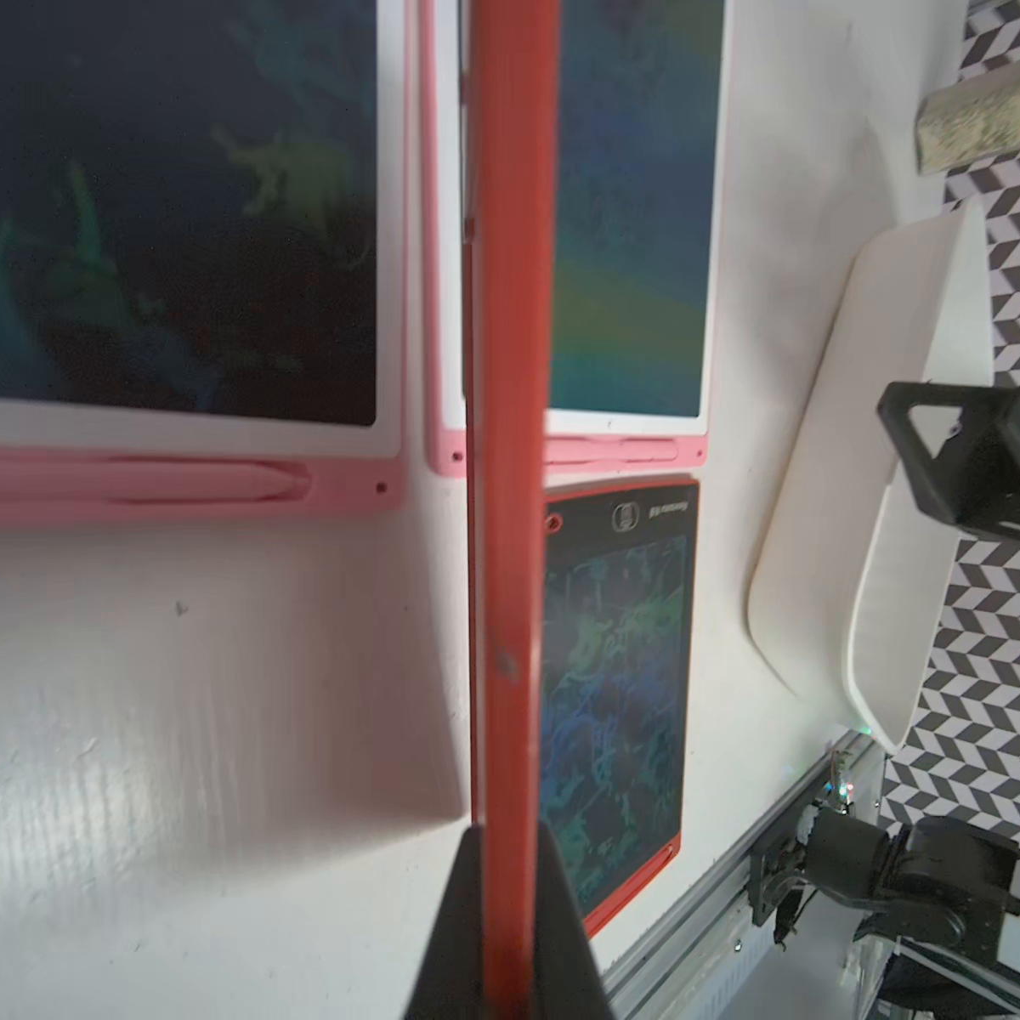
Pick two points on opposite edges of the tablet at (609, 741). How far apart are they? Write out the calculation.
True span ≈ 22.2 cm
Endpoints: (600, 927), (622, 483)
Apparent span = √((622 - 600)² + (927 - 483)²) = 445 px
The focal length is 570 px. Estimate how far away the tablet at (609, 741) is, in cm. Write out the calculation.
Depth = focal length · true span / apparent span = 570 · 22.2 / 445 = 28.4 cm
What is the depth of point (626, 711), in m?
0.304
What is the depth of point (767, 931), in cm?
49.7
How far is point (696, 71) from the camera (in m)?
0.271
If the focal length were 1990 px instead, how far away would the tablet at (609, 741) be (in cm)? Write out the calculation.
Depth = focal length · true span / apparent span = 1990 · 22.2 / 445 = 99.3 cm
